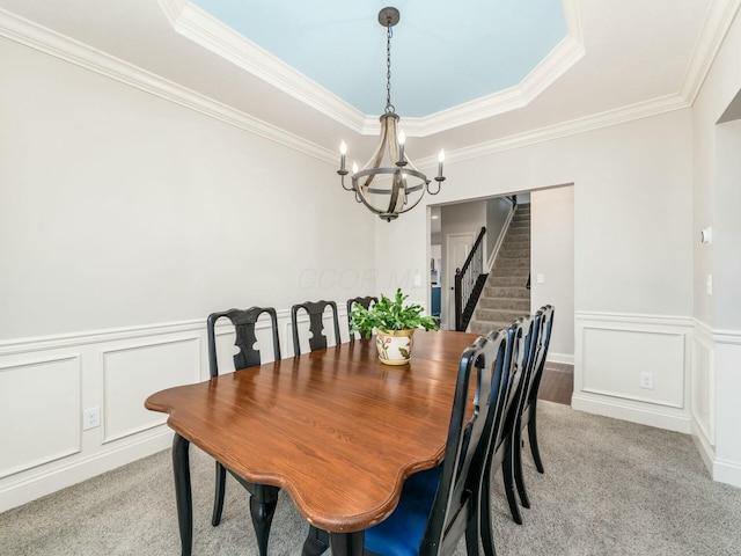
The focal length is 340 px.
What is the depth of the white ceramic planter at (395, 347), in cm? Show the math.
Edges: (376, 346), (412, 346)
Physical size ≈ 19.9 cm
Size in pixels = 412 - 376 = 36 px
Depth = focal length × physical size / size in pixels = 340 × 19.9 / 36 = 187.9 cm
